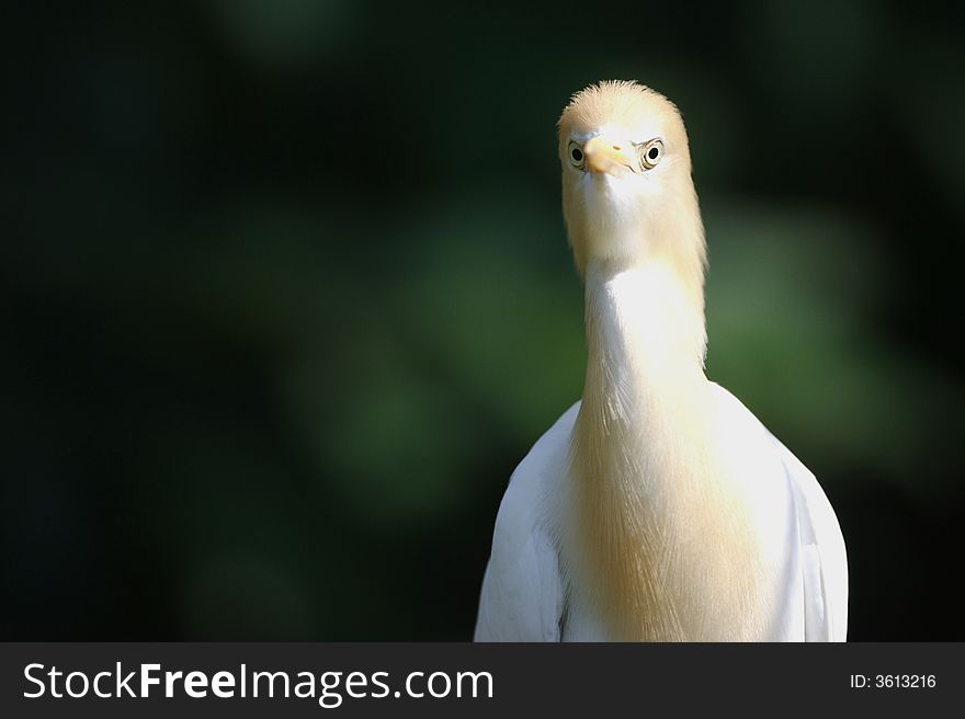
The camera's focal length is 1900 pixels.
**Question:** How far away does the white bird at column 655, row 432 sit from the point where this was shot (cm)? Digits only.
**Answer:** 64.2

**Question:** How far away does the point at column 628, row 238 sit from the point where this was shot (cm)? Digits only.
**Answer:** 62.1

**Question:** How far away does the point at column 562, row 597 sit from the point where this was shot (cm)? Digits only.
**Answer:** 70.0

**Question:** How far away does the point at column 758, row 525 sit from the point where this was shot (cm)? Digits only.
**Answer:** 67.7

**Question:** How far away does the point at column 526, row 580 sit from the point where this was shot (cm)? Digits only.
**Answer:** 70.5

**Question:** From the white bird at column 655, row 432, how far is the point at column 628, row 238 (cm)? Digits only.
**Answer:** 6.8

